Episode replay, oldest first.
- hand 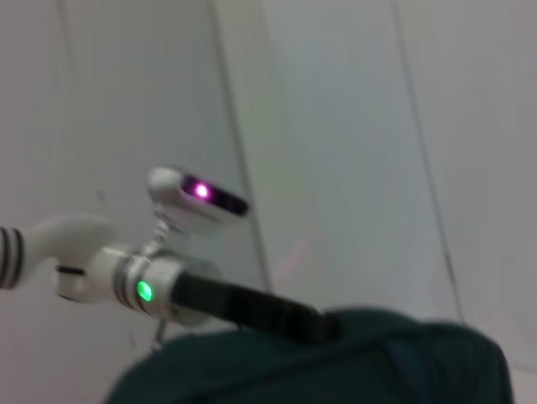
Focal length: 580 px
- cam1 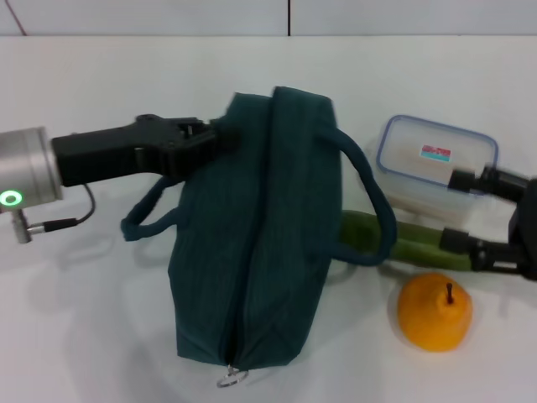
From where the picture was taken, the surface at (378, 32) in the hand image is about 2.7 ft away.
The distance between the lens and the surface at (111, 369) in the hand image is 4.8 ft.
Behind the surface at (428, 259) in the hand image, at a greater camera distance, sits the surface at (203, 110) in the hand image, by 2.2 ft.
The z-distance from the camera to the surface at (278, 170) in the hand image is 4.3 ft.
